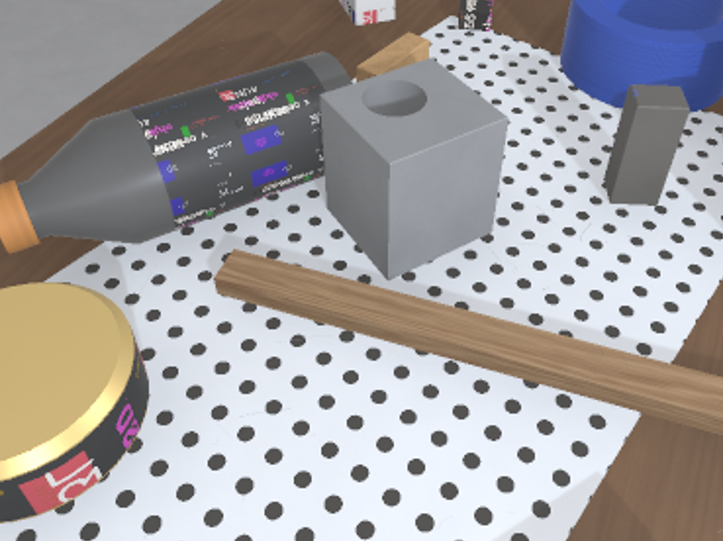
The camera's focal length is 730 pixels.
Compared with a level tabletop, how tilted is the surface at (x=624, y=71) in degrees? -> 90
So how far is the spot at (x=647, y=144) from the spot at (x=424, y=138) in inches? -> 4.7
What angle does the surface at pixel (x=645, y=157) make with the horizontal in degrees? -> 90
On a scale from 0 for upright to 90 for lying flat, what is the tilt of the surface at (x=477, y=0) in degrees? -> 89
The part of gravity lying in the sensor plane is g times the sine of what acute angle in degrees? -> 43
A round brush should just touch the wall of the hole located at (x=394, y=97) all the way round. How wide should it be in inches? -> 1.1
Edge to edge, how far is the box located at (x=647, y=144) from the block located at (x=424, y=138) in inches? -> 2.6
